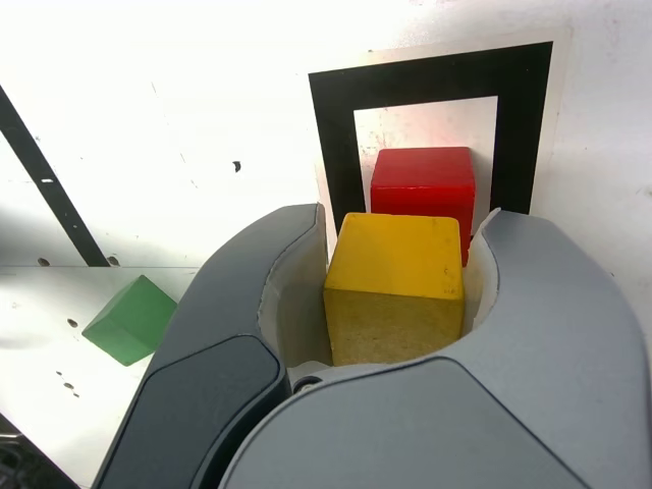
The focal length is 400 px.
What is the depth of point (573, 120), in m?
0.164
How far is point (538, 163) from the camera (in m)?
0.177
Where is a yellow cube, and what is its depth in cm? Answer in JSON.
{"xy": [394, 286], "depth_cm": 10.8}
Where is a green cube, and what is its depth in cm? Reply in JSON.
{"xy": [130, 320], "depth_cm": 25.9}
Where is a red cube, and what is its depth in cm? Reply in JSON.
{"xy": [422, 181], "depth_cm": 15.6}
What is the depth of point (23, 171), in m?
0.246
